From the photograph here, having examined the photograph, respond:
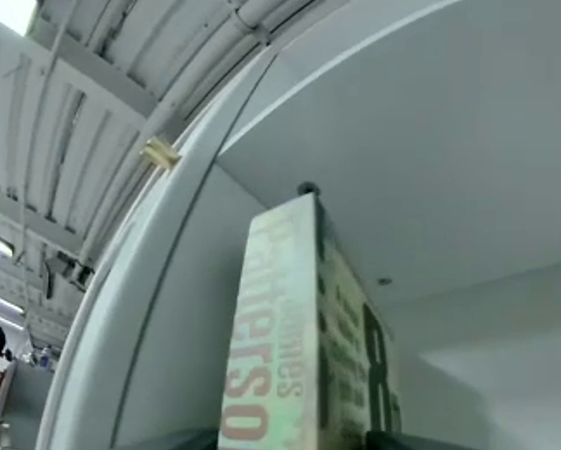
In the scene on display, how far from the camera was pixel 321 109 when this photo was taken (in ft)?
0.459

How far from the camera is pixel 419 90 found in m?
0.123

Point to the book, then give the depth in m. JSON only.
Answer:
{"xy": [286, 435], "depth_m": 0.058}

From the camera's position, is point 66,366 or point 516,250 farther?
point 66,366

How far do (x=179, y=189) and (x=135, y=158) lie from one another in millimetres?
1348

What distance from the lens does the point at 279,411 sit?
6.4 cm

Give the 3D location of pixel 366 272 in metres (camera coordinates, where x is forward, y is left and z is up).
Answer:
(0.230, -0.078, -0.041)

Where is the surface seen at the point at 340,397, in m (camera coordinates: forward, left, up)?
(0.073, -0.021, -0.057)

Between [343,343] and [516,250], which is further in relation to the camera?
[516,250]

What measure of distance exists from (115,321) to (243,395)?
56 millimetres

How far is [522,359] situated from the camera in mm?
151

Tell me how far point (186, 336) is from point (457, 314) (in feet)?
0.801

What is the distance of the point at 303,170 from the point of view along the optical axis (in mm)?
168

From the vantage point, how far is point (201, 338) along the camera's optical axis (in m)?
0.107

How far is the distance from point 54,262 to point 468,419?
3691 mm

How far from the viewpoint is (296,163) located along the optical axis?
0.540 ft

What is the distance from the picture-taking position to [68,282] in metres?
2.596

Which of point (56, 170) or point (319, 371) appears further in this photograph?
point (56, 170)
